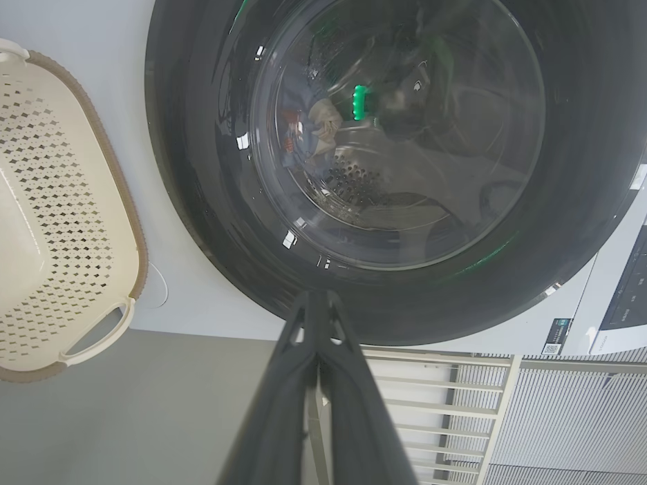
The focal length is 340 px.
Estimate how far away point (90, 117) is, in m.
0.36
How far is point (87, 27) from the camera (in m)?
0.33
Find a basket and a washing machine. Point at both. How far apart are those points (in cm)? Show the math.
Basket: pixel (14, 247), depth ≈ 40.6 cm
Washing machine: pixel (457, 159), depth ≈ 34.0 cm
Gap in the image plane ≈ 53.0 cm
Depth gap = 40.6 - 34.0 = 6.6 cm
Straight-line distance = √(gap in the image plane² + depth gap²) = √(53.0² + 6.6²) = 53.4 cm
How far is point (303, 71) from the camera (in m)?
0.34
